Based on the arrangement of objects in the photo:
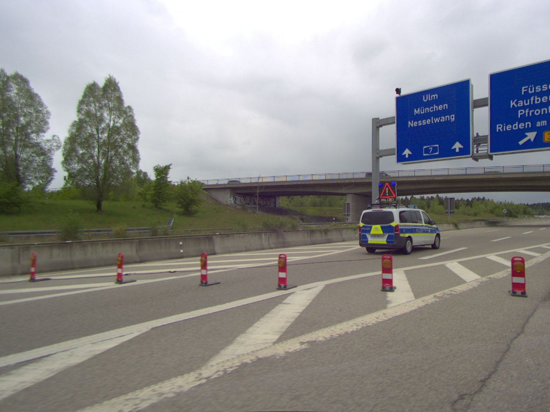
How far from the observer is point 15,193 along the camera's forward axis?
105 ft

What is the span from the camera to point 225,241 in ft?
52.1

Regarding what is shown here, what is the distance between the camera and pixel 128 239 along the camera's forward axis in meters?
12.9

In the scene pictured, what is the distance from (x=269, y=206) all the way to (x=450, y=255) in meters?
64.3

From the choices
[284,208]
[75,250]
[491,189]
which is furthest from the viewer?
[284,208]

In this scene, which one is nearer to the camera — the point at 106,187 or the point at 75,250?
the point at 75,250

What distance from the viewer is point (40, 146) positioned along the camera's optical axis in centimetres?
3522

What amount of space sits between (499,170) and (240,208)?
4411 centimetres

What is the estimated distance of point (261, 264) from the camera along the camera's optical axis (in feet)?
37.5

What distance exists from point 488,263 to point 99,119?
38.1 m

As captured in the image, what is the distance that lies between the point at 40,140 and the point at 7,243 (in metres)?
30.5

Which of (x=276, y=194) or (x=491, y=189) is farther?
(x=276, y=194)

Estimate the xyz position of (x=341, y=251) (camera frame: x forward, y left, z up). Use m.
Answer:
(15.60, -3.10, -2.03)

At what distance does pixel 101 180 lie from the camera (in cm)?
3893

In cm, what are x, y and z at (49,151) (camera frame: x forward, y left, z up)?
(3646, 2362, 550)

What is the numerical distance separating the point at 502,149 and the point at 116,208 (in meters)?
39.9

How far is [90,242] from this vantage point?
11.8 m

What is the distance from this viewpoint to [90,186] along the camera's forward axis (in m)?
38.2

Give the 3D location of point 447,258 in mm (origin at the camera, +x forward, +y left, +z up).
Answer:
(12200, -6342, -1861)

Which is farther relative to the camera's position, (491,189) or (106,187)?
(491,189)

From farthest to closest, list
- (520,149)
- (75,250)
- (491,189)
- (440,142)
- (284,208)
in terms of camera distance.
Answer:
1. (284,208)
2. (491,189)
3. (440,142)
4. (520,149)
5. (75,250)

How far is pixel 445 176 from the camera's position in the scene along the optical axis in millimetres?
52779

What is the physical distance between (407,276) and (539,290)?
105 inches
